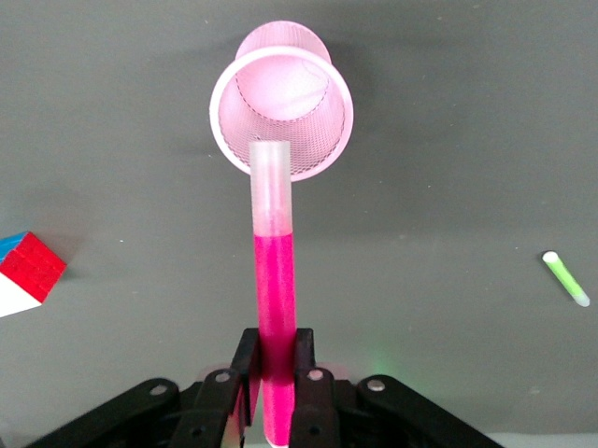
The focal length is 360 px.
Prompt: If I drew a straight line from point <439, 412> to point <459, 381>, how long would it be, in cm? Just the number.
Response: 64.5

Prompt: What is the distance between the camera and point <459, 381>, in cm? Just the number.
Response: 64.9

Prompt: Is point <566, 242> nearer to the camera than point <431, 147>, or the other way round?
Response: point <431, 147>

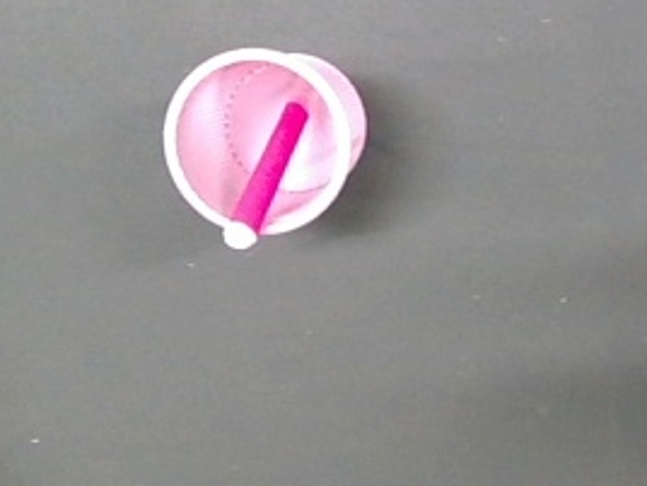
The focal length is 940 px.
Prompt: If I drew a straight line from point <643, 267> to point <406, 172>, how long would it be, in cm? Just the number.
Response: 15.2

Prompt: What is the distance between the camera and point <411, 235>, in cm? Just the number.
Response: 55.8

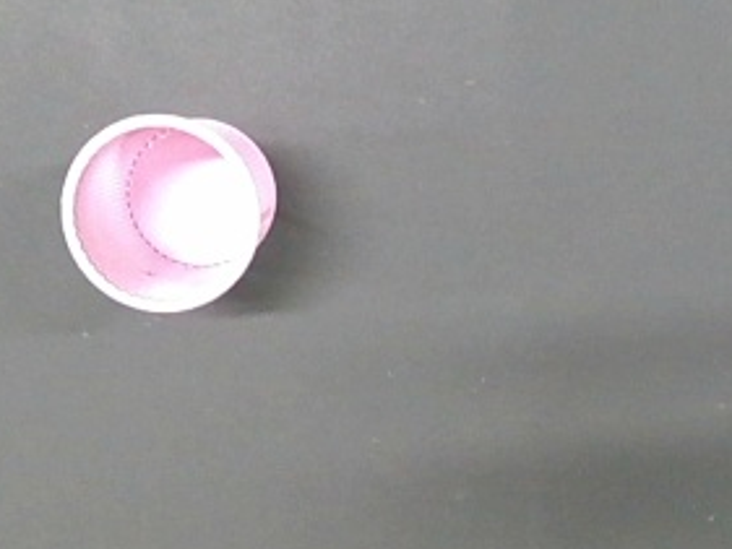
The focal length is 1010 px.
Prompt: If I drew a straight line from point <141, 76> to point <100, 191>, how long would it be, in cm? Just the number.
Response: 8.3

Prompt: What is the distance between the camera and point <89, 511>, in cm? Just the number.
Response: 58.9

